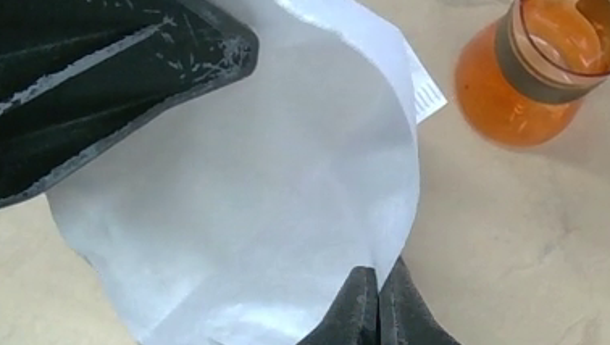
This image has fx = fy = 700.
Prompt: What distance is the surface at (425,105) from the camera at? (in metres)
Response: Approximately 0.476 metres

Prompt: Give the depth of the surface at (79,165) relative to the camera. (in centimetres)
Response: Approximately 16.3 centimetres

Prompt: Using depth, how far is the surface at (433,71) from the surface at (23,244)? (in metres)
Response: Approximately 0.294 metres

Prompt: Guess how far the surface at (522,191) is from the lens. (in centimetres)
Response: Approximately 47.3 centimetres

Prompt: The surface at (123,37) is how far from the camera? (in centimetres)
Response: Approximately 15.7 centimetres

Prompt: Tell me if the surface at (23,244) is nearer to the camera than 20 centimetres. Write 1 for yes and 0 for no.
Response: 0

